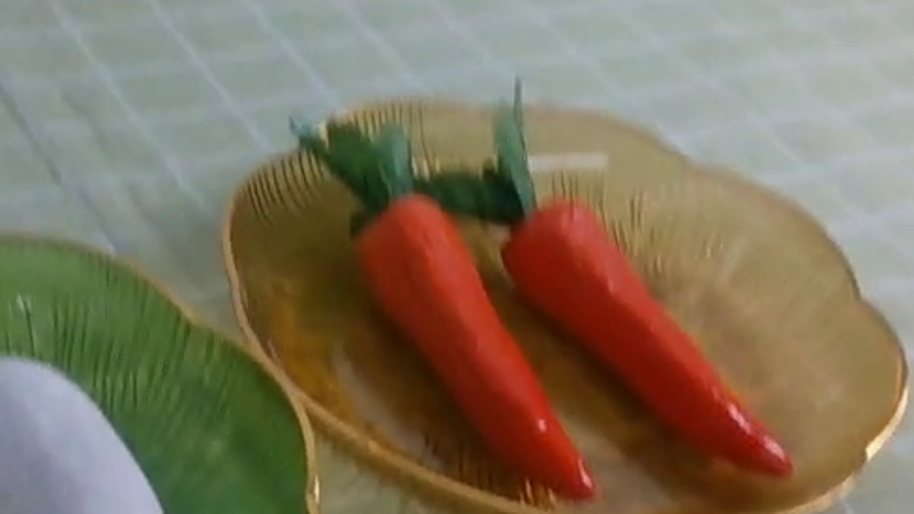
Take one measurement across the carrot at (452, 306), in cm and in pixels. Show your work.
Actual size ≈ 3.3 cm
Opposite edges: (404, 333), (485, 289)
Apparent size = √((485 - 404)² + (333 - 289)²) = 92 px
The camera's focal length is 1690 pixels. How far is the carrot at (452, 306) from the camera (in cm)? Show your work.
Depth = focal length × actual size / apparent size = 1690 × 3.3 / 92 = 60.6 cm
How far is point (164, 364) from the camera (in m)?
0.578
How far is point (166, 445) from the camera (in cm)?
56.7
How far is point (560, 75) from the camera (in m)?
0.822
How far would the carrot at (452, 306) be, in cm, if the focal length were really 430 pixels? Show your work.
Depth = focal length × actual size / apparent size = 430 × 3.3 / 92 = 15.4 cm
